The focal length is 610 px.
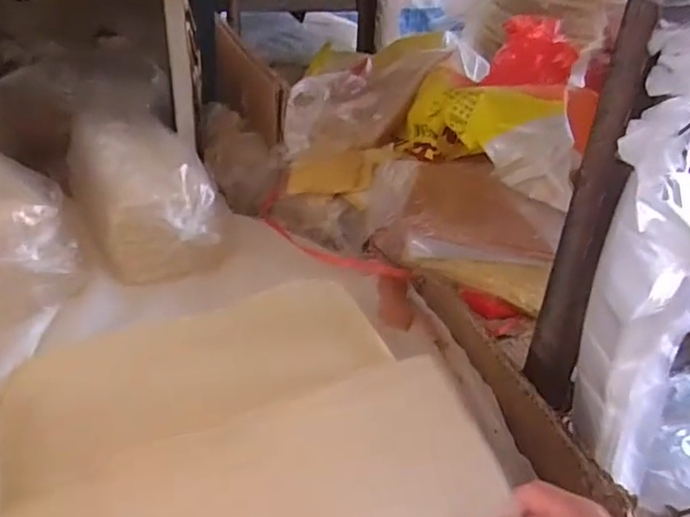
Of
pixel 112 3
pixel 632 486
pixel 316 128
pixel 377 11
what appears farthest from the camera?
pixel 377 11

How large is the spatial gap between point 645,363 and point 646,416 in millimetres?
50

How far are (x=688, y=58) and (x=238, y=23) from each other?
130.6 centimetres

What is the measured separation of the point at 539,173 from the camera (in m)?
0.78

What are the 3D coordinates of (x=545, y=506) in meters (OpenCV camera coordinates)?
(0.133, 0.165, 0.394)

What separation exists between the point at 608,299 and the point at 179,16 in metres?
0.68

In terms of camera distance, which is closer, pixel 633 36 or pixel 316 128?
pixel 633 36

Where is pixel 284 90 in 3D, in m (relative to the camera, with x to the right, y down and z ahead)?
(-0.095, -0.266, 0.973)

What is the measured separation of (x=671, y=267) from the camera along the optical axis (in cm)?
42.3

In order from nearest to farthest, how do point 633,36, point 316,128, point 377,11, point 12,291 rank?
point 633,36 → point 12,291 → point 316,128 → point 377,11

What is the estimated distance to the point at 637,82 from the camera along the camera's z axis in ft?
1.45

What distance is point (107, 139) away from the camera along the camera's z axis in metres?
0.81

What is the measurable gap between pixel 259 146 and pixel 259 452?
25.03 inches

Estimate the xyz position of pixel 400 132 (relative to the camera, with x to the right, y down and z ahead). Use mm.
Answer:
(102, -230, 1104)

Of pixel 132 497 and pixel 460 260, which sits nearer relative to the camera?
pixel 132 497

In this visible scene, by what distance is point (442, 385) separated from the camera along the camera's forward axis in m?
0.47

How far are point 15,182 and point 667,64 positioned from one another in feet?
2.30

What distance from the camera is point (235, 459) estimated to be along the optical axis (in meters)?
0.48

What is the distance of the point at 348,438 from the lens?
48.2 cm

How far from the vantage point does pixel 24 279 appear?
0.69 meters

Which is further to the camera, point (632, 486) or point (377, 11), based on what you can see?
point (377, 11)

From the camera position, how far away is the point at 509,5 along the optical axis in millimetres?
1663

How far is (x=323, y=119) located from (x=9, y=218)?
20.43 inches
